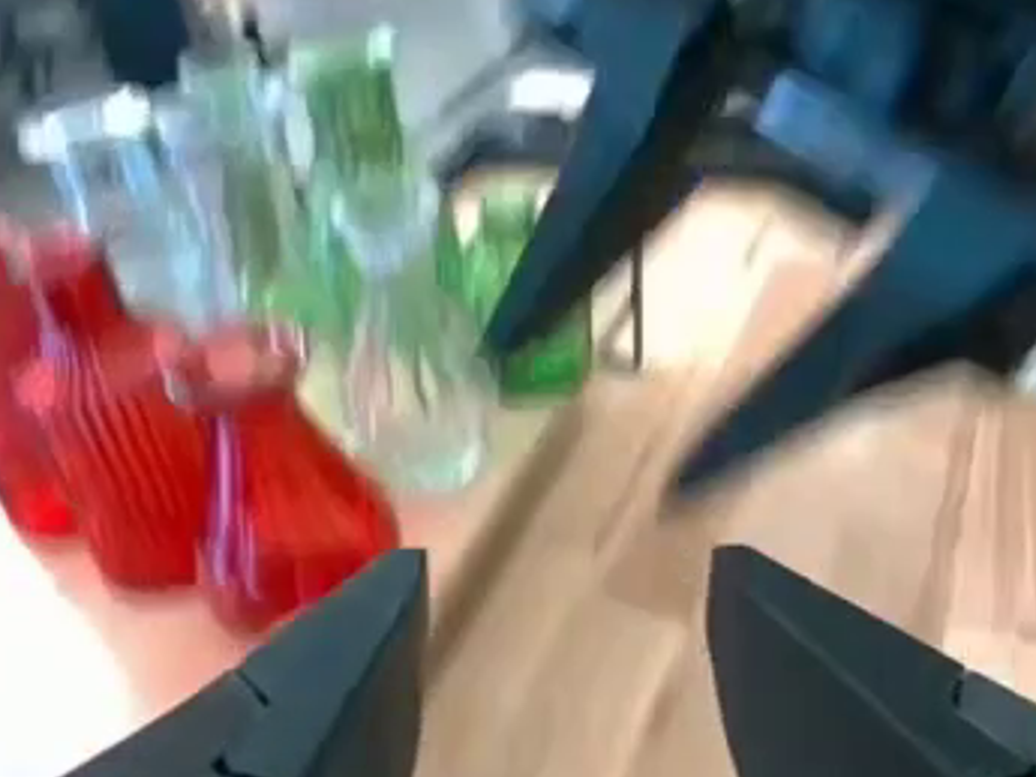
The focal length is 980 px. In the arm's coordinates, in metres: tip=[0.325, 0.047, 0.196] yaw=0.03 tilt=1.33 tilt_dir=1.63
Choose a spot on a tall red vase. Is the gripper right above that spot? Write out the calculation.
Tall red vase: pixel (301, 523)
Going straight down, the gripper lands: below the picture
Offset right in the picture ~ -0.081 m
Offset up in the picture ~ 0.147 m
Picture right, in the arm's axes = (cos(yaw), sin(yaw)) = (cos(0.03), sin(0.03)) = (1.000, 0.030)
Picture up, in the arm's axes = (-sin(yaw), cos(yaw)) = (-0.030, 1.000)
Move = offset right * picture right + offset up * picture up = -0.081 * (1.000, 0.030) + 0.147 * (-0.030, 1.000) = (-0.085, 0.145) m
Goal = tip + move = (0.325, 0.047) + (-0.085, 0.145) = (0.240, 0.192) m
Length of the move = sqrt((-0.085)**2 + 0.145**2) = 0.168 m
Lined up (within 0.02 m)? 0.168 >= 0.02, so no
